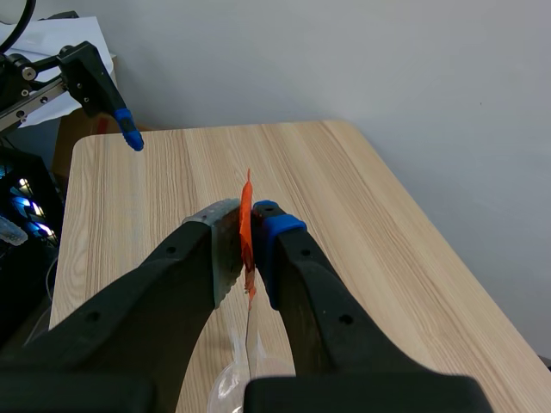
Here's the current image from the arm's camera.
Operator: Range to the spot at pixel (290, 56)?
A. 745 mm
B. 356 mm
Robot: A.
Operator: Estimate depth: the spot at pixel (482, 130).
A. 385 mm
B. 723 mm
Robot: B.
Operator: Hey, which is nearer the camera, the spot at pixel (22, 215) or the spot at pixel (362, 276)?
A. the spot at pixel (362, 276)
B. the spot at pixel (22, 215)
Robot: A.
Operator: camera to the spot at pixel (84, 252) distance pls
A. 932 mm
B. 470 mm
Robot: B.
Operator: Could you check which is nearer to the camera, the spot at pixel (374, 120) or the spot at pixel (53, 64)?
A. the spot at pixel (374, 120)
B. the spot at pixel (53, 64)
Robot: B.
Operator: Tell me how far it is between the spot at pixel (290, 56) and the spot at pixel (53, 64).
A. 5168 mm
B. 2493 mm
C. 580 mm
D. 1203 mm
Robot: C.
